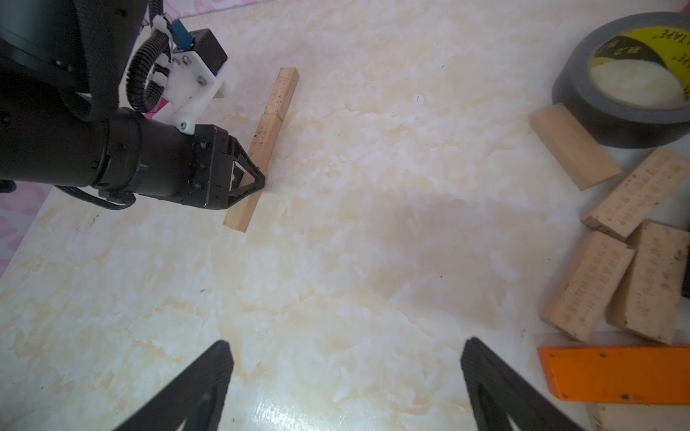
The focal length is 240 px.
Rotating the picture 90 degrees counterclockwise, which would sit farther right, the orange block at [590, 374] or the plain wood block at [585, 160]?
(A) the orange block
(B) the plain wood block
(A)
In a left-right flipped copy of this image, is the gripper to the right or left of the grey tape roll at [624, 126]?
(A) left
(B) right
(B)
